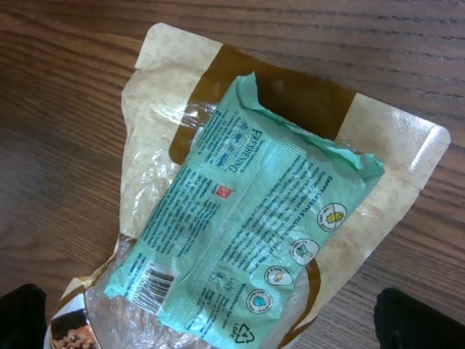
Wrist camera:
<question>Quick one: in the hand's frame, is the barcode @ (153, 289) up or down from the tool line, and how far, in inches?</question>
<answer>1.4 in down.</answer>
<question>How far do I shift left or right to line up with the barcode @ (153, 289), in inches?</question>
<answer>1.2 in to the left.</answer>
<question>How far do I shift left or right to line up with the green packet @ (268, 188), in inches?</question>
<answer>0.8 in to the right.</answer>
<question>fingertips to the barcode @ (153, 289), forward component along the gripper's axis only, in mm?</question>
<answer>45 mm.</answer>
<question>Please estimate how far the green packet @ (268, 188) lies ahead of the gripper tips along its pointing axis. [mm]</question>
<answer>52 mm.</answer>
